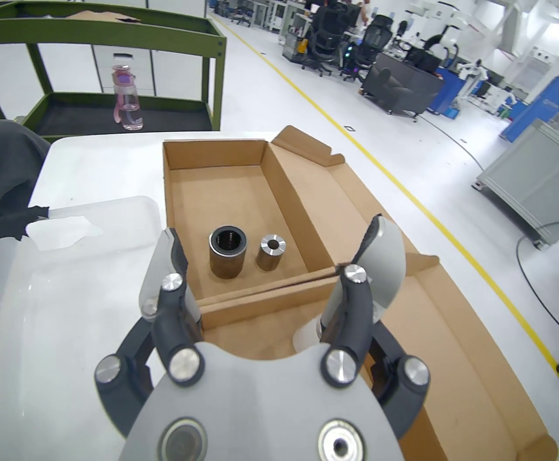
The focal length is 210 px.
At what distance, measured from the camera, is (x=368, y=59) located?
3678 mm

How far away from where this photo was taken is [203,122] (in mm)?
927

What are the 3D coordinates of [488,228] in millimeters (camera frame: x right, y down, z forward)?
(2000, 24, 1761)

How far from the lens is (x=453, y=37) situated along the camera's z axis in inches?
96.12

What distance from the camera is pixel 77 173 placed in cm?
39.6

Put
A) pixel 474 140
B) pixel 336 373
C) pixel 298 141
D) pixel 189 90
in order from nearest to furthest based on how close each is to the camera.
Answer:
pixel 336 373, pixel 298 141, pixel 189 90, pixel 474 140

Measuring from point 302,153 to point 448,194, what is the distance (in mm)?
2209

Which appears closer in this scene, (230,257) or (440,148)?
(230,257)

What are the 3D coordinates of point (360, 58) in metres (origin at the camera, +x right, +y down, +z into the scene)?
(1.732, -3.186, 3.763)

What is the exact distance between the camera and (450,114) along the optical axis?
4.248 m

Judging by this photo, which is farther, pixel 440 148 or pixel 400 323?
pixel 440 148

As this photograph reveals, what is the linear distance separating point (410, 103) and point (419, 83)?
312mm

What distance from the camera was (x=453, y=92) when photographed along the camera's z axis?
141.64 inches

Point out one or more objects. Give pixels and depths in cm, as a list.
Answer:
- cardboard box (459, 349): 32.3 cm

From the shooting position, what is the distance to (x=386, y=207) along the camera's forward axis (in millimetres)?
1536

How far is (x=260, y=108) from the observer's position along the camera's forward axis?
2177mm

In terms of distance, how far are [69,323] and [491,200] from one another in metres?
3.392

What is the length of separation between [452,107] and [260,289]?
20.273 feet
